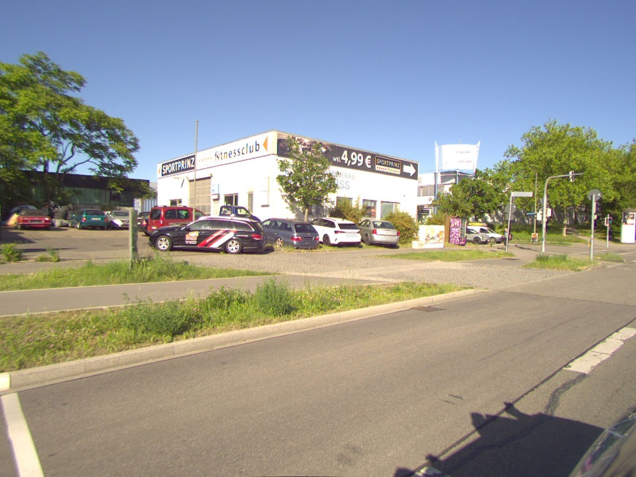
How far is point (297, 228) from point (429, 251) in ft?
22.8

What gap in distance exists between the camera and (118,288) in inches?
310

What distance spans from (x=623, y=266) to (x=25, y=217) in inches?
1250

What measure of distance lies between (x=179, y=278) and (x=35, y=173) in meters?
34.1

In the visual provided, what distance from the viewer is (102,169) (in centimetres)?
4005

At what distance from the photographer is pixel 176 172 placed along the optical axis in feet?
108

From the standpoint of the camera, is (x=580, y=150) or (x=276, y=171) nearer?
(x=276, y=171)

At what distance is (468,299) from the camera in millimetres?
9156

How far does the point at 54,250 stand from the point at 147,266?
278 inches

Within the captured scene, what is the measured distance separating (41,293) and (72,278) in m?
1.41

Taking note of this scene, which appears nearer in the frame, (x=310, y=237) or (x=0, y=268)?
(x=0, y=268)

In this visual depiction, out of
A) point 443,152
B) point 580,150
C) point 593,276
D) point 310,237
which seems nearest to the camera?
point 593,276

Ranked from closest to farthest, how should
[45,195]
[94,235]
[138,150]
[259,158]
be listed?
[94,235], [259,158], [45,195], [138,150]

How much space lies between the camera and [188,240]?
15.6 meters

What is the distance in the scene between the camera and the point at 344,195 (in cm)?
2461

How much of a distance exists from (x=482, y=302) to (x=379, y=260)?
686cm

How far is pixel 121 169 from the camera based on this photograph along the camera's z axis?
130 ft

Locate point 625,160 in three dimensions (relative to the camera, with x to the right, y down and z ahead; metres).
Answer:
(43.23, -10.51, 57.34)

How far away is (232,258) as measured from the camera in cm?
1352

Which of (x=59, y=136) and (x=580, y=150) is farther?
(x=580, y=150)

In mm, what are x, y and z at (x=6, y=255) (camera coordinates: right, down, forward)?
(-8687, 468, 10620)

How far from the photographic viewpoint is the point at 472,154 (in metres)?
65.3

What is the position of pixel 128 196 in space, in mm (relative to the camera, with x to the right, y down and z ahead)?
(-21858, -4713, 44563)
